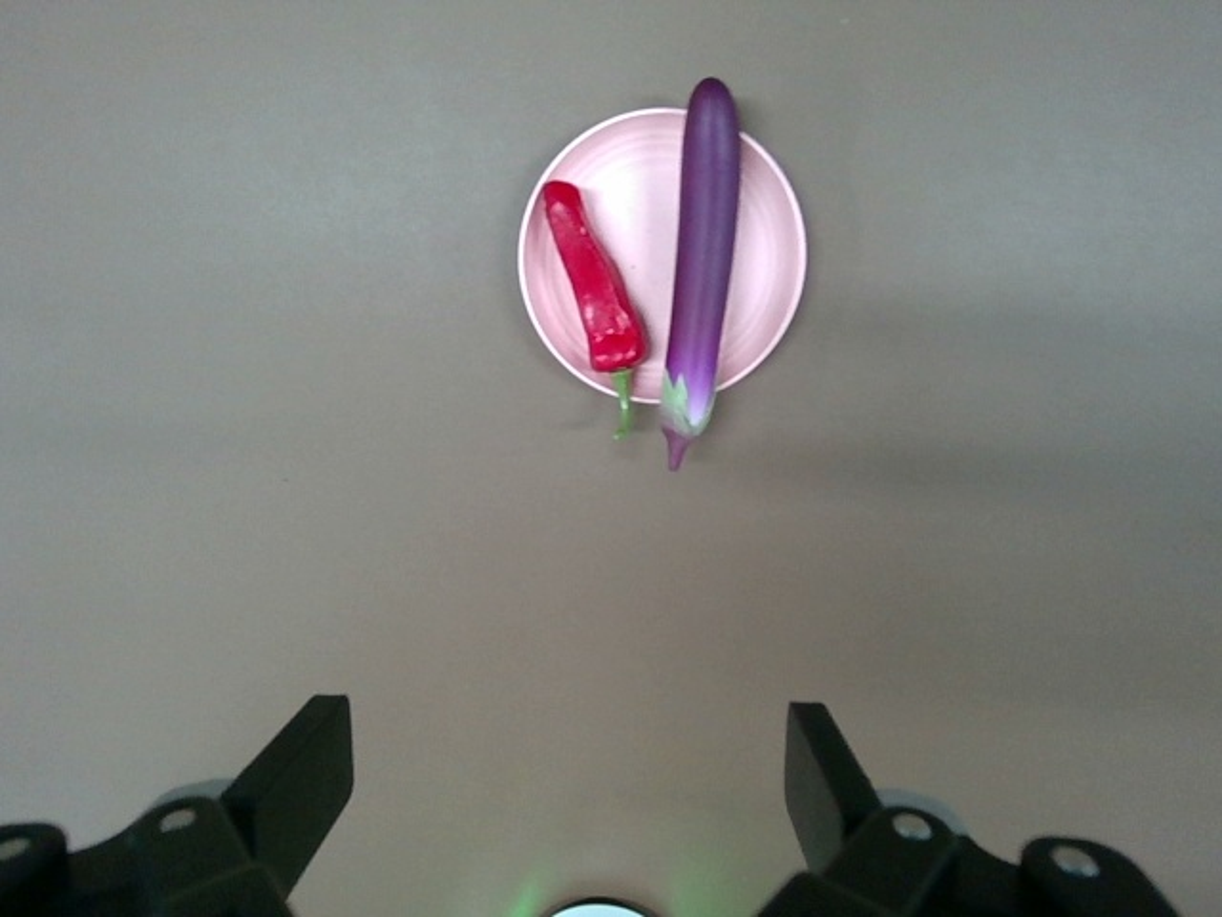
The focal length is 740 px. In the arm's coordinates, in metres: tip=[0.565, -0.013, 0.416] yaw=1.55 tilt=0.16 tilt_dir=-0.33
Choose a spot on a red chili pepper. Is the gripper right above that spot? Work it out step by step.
Red chili pepper: pixel (613, 325)
Going straight down, the gripper lands at: (629, 426)
Gap right in the picture ≈ -0.008 m
Gap up in the picture ≈ 0.072 m
Picture right, in the arm's axes = (cos(yaw), sin(yaw)) = (cos(1.55), sin(1.55)) = (0.021, 1.000)
Picture up, in the arm's axes = (-sin(yaw), cos(yaw)) = (-1.000, 0.021)
Move = gap right × picture right + gap up × picture up = -0.008 × (0.021, 1.000) + 0.072 × (-1.000, 0.021) = (-0.072, -0.006) m
Target = tip + move = (0.565, -0.013) + (-0.072, -0.006) = (0.493, -0.019) m
Distance to move = √((-0.072)² + (-0.006)²) = 0.072 m
Lined up (within 0.02 m)? 0.072 ≥ 0.02, so no
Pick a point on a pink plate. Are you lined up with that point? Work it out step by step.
Pink plate: pixel (621, 163)
Going straight down, the gripper lands at: (629, 426)
Gap right in the picture ≈ -0.003 m
Gap up in the picture ≈ 0.182 m
Picture right, in the arm's axes = (cos(yaw), sin(yaw)) = (cos(1.55), sin(1.55)) = (0.021, 1.000)
Picture up, in the arm's axes = (-sin(yaw), cos(yaw)) = (-1.000, 0.021)
Move = gap right × picture right + gap up × picture up = -0.003 × (0.021, 1.000) + 0.182 × (-1.000, 0.021) = (-0.182, 0.001) m
Target = tip + move = (0.565, -0.013) + (-0.182, 0.001) = (0.383, -0.012) m
Distance to move = √((-0.182)² + 0.001²) = 0.182 m
Lined up (within 0.02 m)? 0.182 ≥ 0.02, so no
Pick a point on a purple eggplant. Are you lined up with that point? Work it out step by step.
Purple eggplant: pixel (711, 172)
Going straight down, the gripper lands at: (629, 426)
Gap right in the picture ≈ 0.056 m
Gap up in the picture ≈ 0.167 m
Picture right, in the arm's axes = (cos(yaw), sin(yaw)) = (cos(1.55), sin(1.55)) = (0.021, 1.000)
Picture up, in the arm's axes = (-sin(yaw), cos(yaw)) = (-1.000, 0.021)
Move = gap right × picture right + gap up × picture up = 0.056 × (0.021, 1.000) + 0.167 × (-1.000, 0.021) = (-0.166, 0.060) m
Target = tip + move = (0.565, -0.013) + (-0.166, 0.060) = (0.399, 0.047) m
Distance to move = √((-0.166)² + 0.060²) = 0.177 m
Lined up (within 0.02 m)? 0.177 ≥ 0.02, so no
